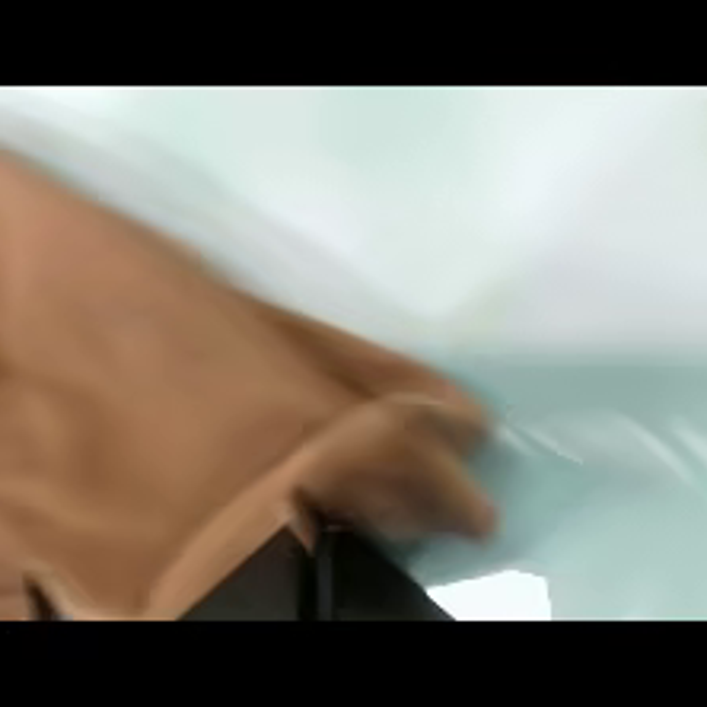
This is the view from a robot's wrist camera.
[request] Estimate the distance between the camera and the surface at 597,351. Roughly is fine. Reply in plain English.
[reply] Estimated at 6 inches.
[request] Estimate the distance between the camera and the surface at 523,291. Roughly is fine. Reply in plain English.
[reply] Estimated at 6 inches.
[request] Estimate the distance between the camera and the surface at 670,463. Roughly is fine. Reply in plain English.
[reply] Estimated at 6 inches.
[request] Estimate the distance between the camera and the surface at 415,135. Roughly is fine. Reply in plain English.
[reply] Estimated at 6 inches.
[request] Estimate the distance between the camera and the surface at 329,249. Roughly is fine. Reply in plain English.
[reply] Estimated at 7 inches.
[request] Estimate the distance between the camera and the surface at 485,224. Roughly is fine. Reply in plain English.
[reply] Estimated at 6 inches.
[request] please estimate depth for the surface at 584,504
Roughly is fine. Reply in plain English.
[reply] Depth: 7 inches.
